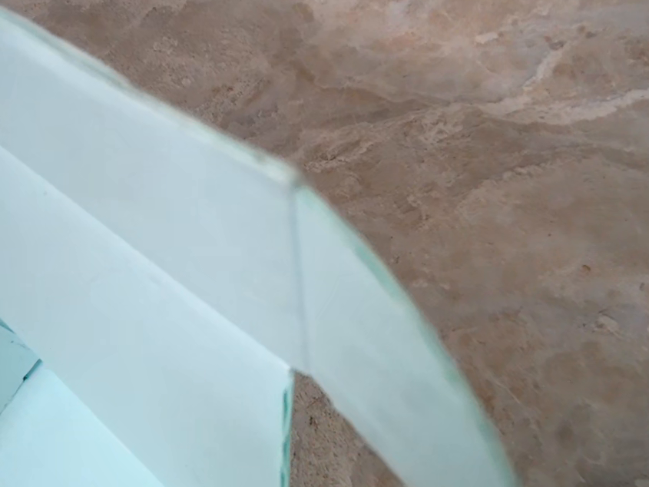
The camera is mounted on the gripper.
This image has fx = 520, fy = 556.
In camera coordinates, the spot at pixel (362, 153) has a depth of 253 mm.
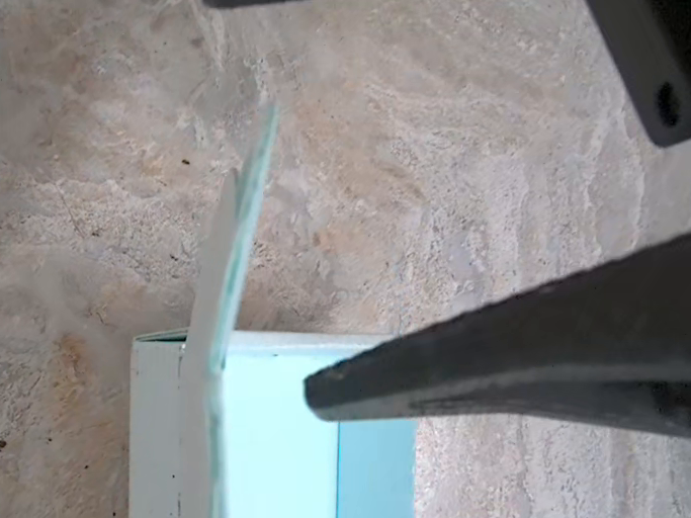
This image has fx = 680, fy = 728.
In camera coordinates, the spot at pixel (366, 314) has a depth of 316 mm.
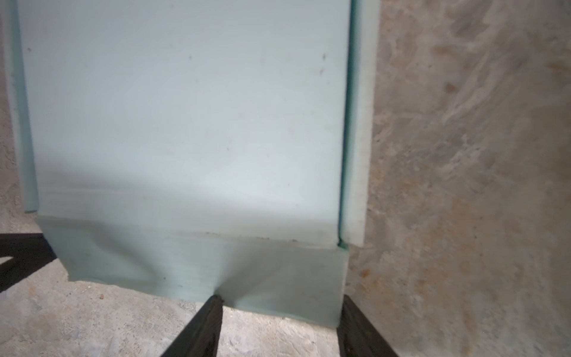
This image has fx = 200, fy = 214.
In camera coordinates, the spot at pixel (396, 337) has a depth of 103 mm.
